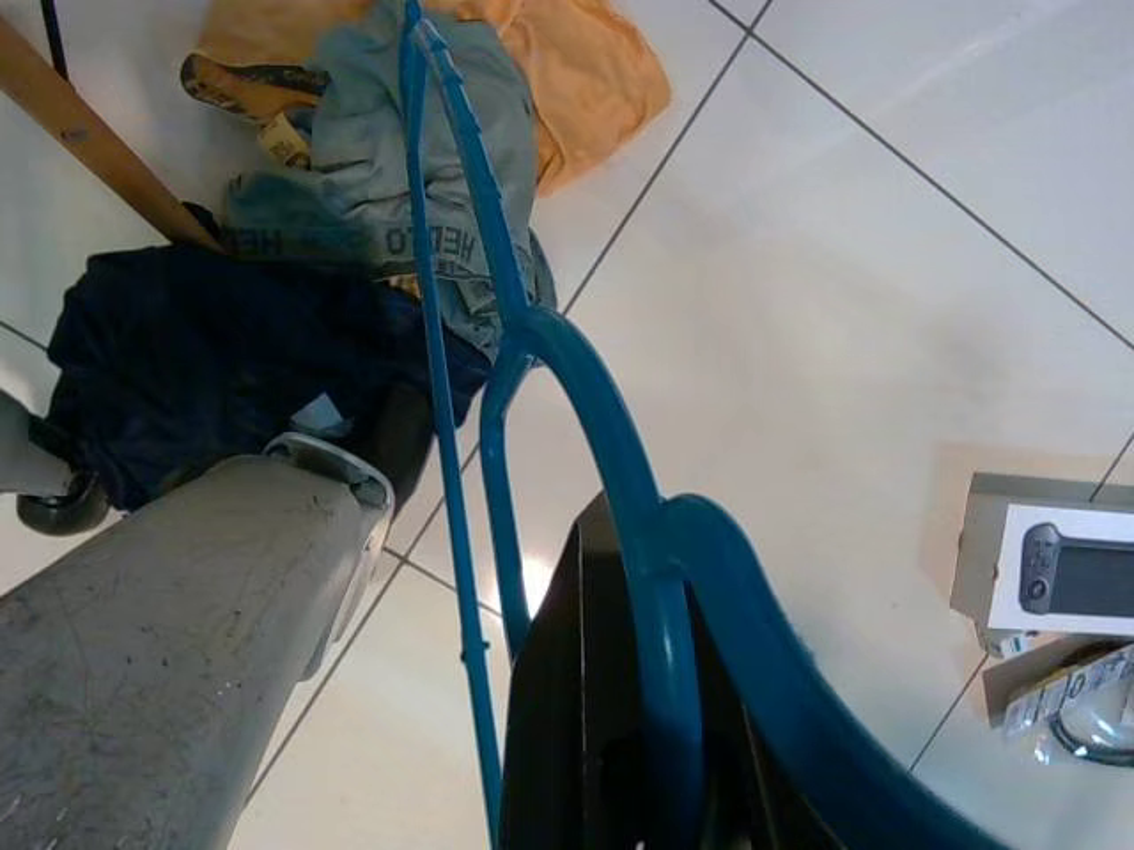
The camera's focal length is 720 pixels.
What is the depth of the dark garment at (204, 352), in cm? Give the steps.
Physical span ≈ 27.1 cm
Opposite edges: (52, 403), (391, 290)
Apparent span = √((391 − 52)² + (403 − 290)²) = 357 px
Distance from the camera = focal length × physical span / apparent span = 720 × 27.1 / 357 = 54.7 cm
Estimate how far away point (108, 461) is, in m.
0.548
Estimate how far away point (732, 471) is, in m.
0.696
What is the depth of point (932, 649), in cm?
75.4
